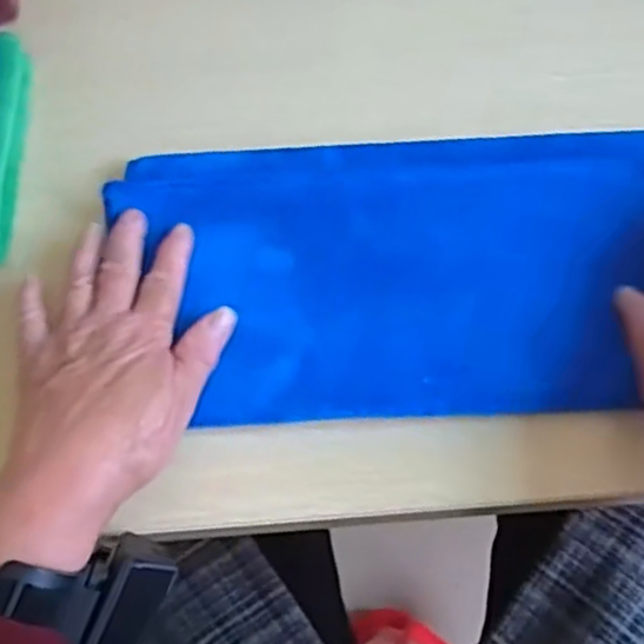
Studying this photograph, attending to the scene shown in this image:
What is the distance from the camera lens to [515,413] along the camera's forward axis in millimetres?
381

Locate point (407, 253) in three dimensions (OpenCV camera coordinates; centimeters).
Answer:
(4.7, -3.8, 41.0)

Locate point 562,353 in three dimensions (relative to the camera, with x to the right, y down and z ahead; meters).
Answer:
(0.124, 0.016, 0.383)

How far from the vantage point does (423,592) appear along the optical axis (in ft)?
3.583

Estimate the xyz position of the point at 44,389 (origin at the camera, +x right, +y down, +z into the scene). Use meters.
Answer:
(-0.131, 0.032, 0.359)

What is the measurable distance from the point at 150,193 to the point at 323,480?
7.77 inches

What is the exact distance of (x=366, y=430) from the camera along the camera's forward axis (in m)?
0.375

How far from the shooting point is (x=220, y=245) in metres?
0.424

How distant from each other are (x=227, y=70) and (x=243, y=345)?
0.717ft

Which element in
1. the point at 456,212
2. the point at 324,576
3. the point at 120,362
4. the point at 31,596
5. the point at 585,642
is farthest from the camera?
the point at 324,576

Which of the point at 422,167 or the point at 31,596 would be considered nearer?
the point at 31,596

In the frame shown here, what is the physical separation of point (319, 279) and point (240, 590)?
0.234m

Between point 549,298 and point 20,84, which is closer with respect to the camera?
point 549,298

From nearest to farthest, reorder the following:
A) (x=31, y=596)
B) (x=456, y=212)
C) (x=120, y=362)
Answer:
(x=31, y=596) < (x=120, y=362) < (x=456, y=212)

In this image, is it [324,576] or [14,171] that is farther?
[324,576]

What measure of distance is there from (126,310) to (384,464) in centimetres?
15.3

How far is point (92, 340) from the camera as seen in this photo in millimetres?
371

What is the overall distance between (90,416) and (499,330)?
20.7 cm

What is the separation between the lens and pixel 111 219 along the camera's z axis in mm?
434

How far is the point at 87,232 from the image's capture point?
1.388 feet

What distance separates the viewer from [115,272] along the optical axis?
404mm

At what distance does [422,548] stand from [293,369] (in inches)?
31.34

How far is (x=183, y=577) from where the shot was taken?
51.7 cm
